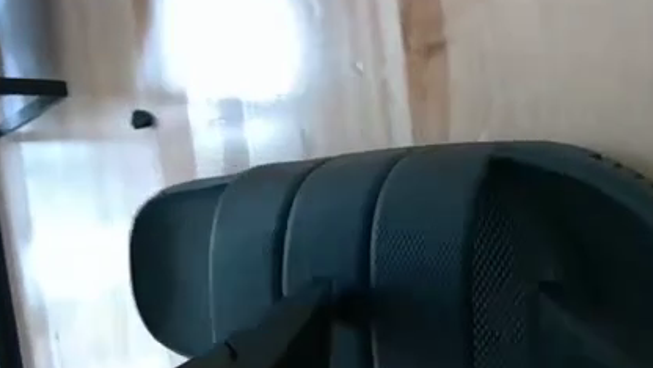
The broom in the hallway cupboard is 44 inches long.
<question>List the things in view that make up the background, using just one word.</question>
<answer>Wood</answer>
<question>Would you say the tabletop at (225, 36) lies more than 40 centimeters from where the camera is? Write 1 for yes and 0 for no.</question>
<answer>0</answer>
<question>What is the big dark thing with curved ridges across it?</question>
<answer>It's a dark, rounded item with raised bands and a textured area, but exactly what it is isn't clear.</answer>
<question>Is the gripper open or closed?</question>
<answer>It looks open.</answer>
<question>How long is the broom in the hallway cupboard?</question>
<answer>The broom is 44 inches long.</answer>
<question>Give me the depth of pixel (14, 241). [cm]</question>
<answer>48.2 centimeters</answer>
